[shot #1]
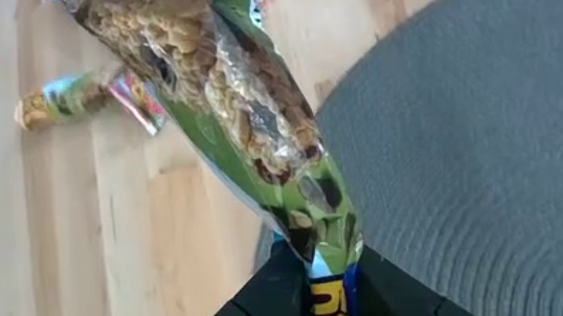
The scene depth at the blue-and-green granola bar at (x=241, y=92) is 8.5 cm.
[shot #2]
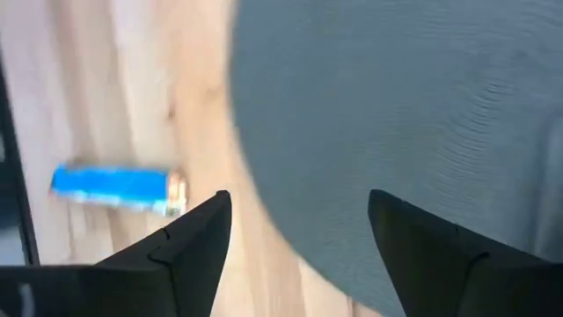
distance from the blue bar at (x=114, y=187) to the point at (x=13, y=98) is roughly 16.1 cm
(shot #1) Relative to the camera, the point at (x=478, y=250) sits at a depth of 21.6 cm.
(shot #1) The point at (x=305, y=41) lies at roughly 29.3 cm from the camera.
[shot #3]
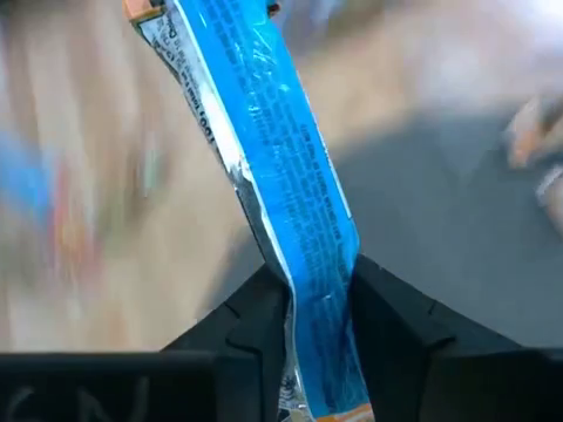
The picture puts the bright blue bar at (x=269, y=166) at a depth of 8.6 cm.
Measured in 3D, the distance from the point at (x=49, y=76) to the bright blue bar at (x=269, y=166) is 38.7 cm.
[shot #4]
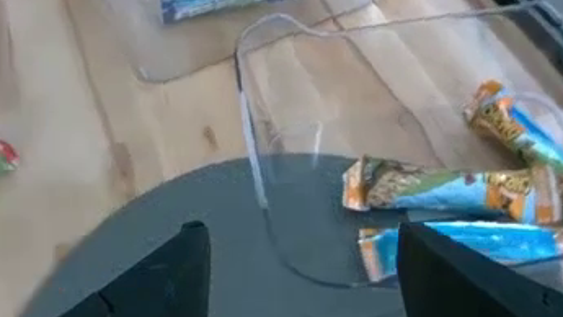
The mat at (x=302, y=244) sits 35.1 cm from the camera.
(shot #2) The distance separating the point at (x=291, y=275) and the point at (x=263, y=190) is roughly 7.1 cm.
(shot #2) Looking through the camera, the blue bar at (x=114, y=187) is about 23.6 cm away.
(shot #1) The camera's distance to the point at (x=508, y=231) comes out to 21.2 cm.
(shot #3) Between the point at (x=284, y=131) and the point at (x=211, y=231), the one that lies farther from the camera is the point at (x=211, y=231).
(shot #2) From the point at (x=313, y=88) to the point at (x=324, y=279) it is 14.2 cm.
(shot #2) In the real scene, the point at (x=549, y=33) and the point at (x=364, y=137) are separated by 12.1 cm, point to point.
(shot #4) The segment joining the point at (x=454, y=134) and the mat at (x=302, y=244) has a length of 14.3 cm.
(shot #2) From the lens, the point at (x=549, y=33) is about 16.9 cm away.
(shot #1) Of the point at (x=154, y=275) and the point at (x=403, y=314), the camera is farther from the point at (x=154, y=275).
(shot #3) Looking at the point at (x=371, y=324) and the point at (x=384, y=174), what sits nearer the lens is the point at (x=371, y=324).
